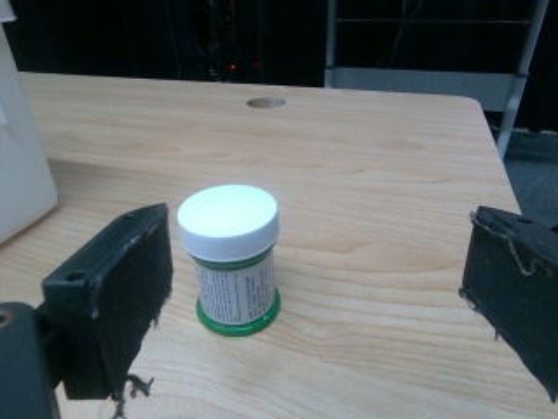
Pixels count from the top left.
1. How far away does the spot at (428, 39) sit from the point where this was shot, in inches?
71.7in
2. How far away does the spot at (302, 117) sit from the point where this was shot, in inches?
16.6in
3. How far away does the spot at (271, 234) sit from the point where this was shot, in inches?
5.9in
